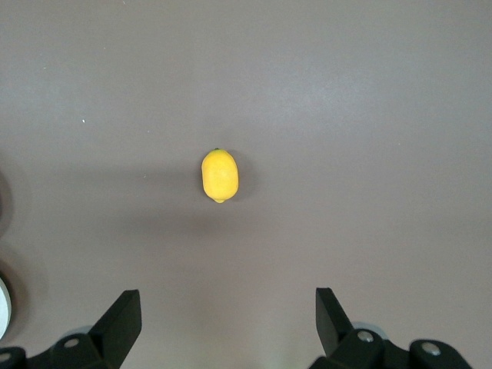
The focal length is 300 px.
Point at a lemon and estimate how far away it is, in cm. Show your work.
Pixel: (219, 168)
Edges: (217, 148), (222, 201)
Span in pixels = sqrt((222 - 217)^2 + (201 - 148)^2) = 53 px
Actual span ≈ 8.9 cm
Depth = focal length * actual span / span in pixels = 300 * 8.9 / 53 = 50.4 cm
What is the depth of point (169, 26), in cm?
49.7
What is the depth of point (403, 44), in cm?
49.0
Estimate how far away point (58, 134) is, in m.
0.538
